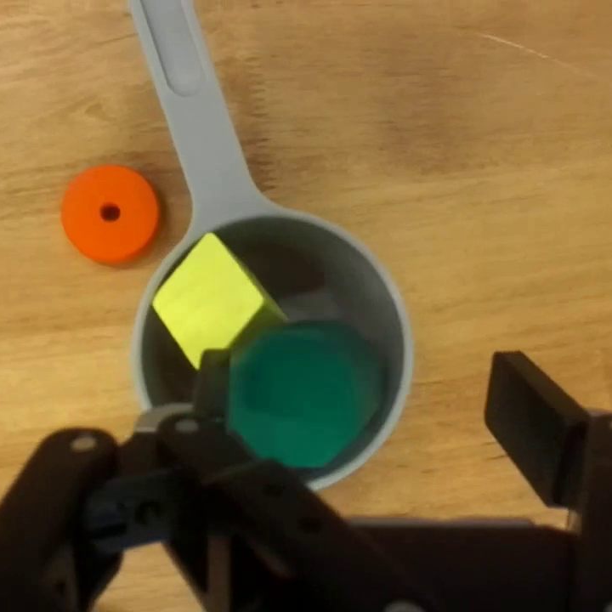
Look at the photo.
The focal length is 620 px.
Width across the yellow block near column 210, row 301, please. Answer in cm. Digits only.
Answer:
3.0
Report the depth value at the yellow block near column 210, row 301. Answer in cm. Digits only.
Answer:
18.1
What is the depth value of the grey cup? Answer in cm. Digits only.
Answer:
21.2
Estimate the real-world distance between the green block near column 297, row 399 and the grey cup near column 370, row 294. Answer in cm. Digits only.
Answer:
5.3
